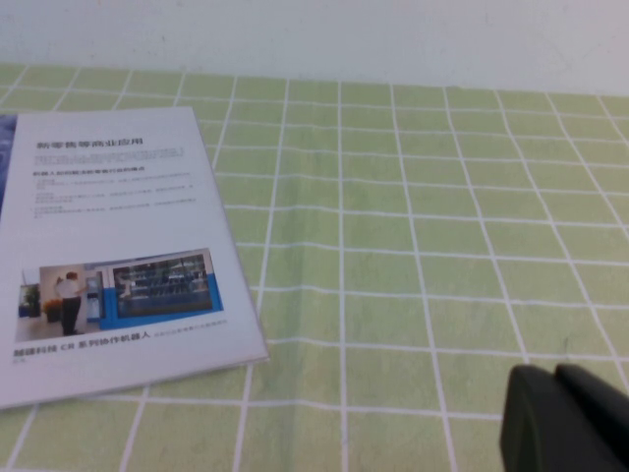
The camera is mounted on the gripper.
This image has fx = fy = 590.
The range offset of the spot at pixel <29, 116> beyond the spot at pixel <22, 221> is 10.6 cm.
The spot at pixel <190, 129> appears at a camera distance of 48.1 cm.
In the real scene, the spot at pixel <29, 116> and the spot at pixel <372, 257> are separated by 30.6 cm, point to point.
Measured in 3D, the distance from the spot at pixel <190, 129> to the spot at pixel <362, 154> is 14.0 cm.
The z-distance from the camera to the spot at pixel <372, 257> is 37.4 cm.
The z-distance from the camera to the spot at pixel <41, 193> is 39.9 cm.
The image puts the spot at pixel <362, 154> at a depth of 46.8 cm.
